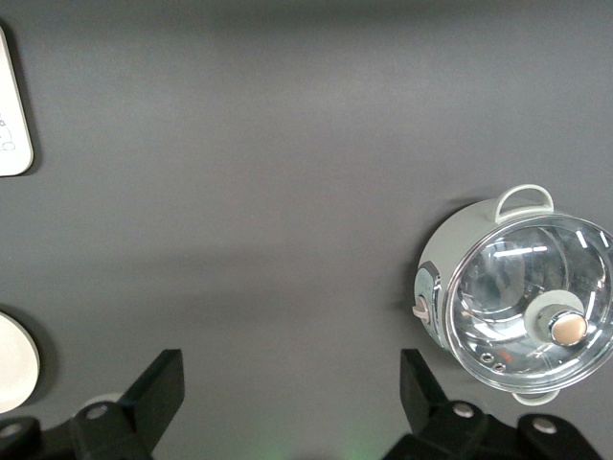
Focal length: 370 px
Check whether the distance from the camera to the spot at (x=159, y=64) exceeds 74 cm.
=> no
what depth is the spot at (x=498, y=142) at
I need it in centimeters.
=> That's 55.0 cm.
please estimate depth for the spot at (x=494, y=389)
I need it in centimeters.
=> That's 64.4 cm.
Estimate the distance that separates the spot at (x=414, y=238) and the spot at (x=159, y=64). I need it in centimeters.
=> approx 45.7 cm
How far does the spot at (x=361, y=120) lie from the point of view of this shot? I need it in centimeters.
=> 54.3 cm or so.
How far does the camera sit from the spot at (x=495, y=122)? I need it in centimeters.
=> Close to 54.4 cm.
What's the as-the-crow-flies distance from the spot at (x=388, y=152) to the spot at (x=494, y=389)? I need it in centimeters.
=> approx 45.5 cm
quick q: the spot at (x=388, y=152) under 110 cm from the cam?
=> yes
